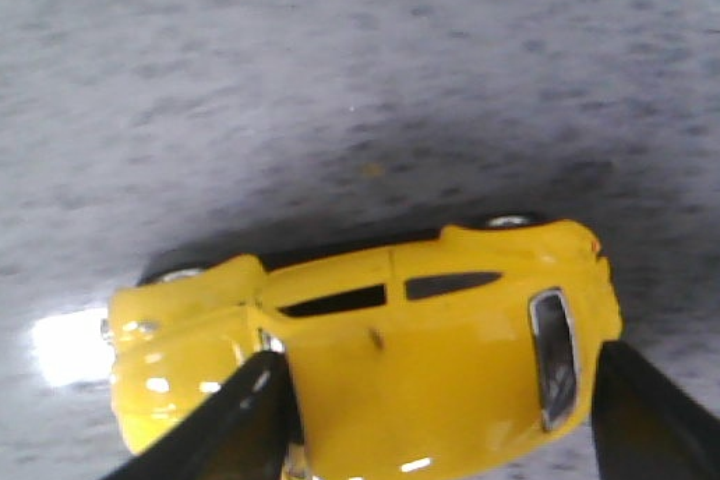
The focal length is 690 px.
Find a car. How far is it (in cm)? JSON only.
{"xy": [443, 350], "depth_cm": 10.9}
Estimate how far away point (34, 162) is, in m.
0.138
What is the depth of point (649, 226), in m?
0.155
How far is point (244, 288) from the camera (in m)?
0.120
